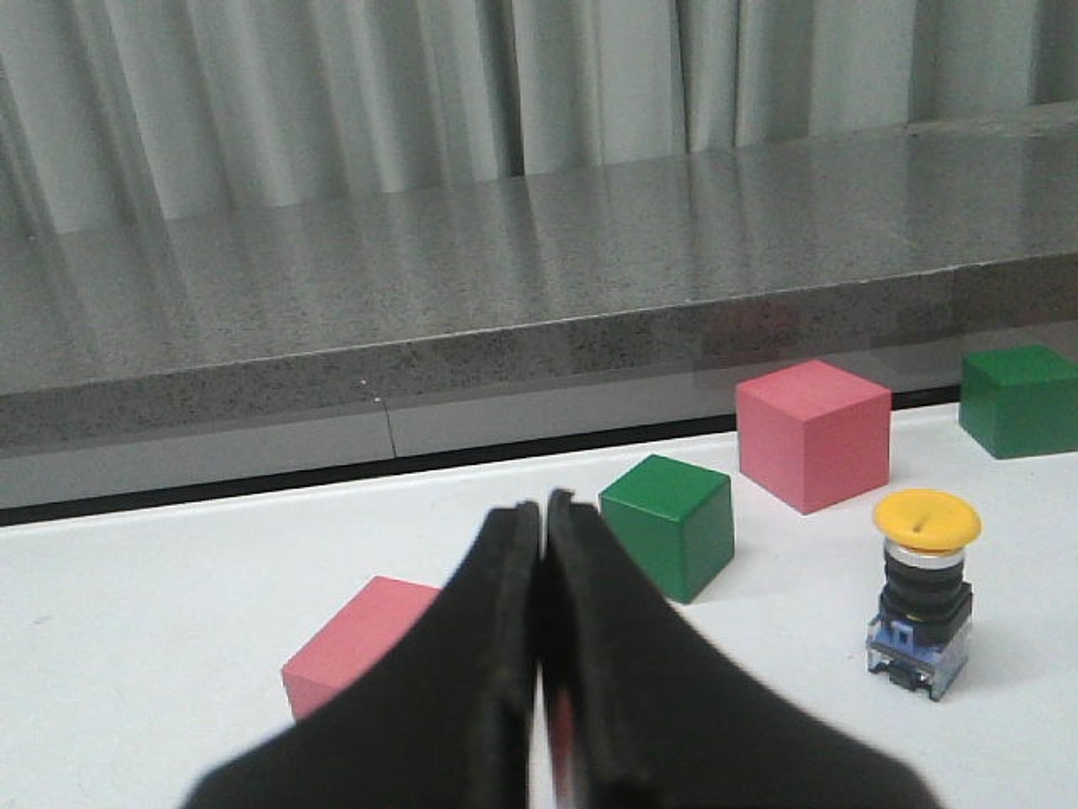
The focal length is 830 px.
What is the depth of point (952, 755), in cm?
30.6
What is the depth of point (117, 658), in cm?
42.4
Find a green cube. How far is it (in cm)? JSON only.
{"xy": [667, 509], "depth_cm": 39.1}
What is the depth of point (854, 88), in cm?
116.0
